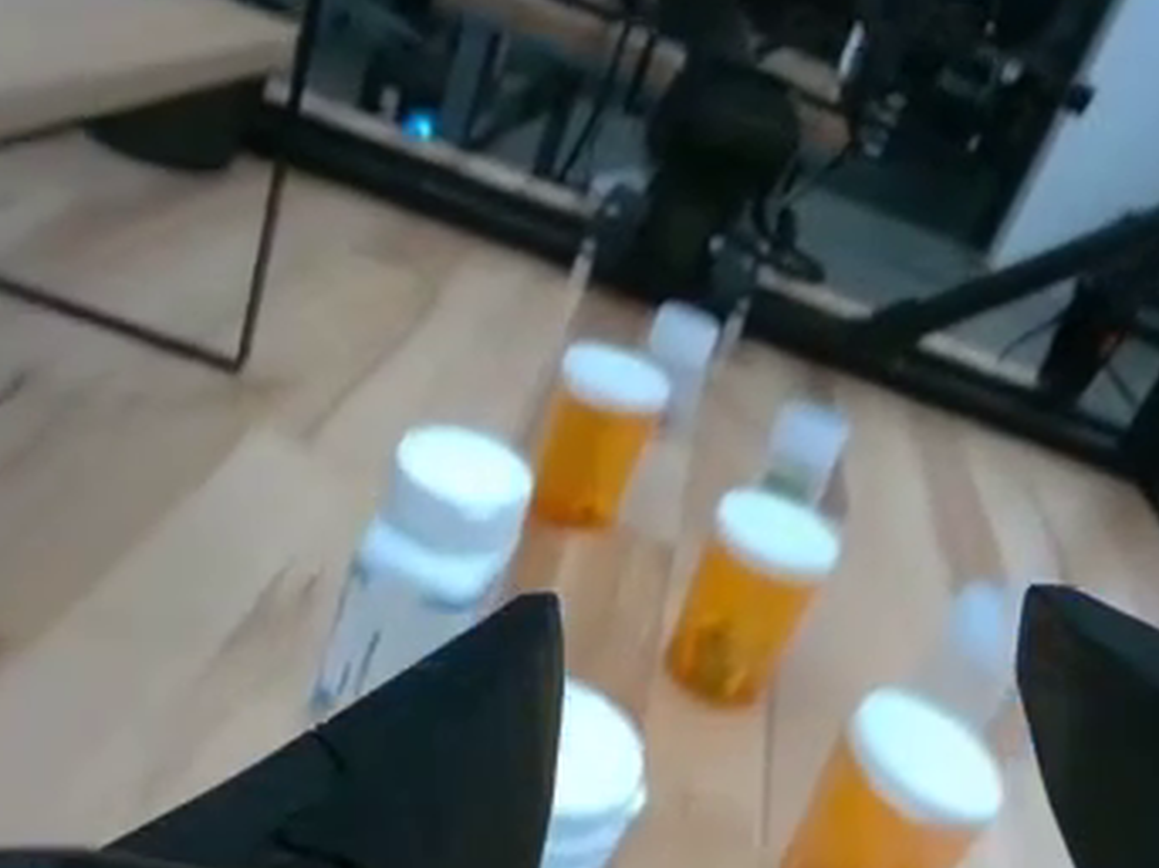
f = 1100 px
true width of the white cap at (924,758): 4 cm
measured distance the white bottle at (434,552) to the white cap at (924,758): 14 cm
